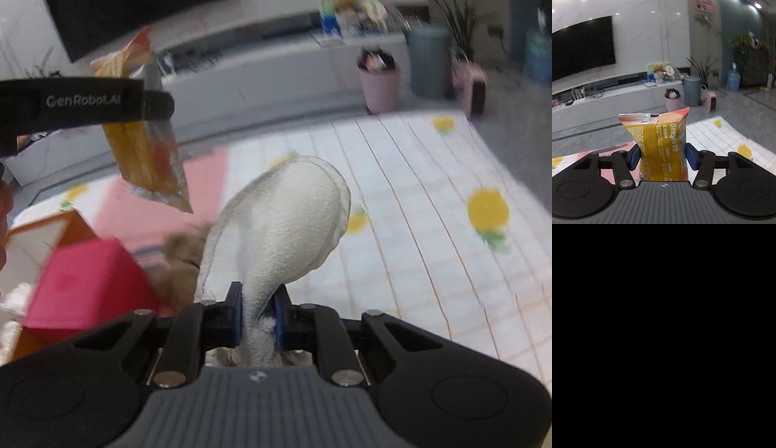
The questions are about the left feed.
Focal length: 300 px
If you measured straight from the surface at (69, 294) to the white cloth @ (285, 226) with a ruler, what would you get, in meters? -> 0.260 meters.
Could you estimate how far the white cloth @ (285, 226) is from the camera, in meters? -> 0.132 meters.
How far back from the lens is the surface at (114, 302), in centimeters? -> 27.1 centimeters.
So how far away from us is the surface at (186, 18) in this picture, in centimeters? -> 143.4 centimeters.
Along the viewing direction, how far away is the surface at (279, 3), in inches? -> 55.5 inches.
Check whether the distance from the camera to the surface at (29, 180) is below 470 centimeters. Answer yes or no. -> Yes.
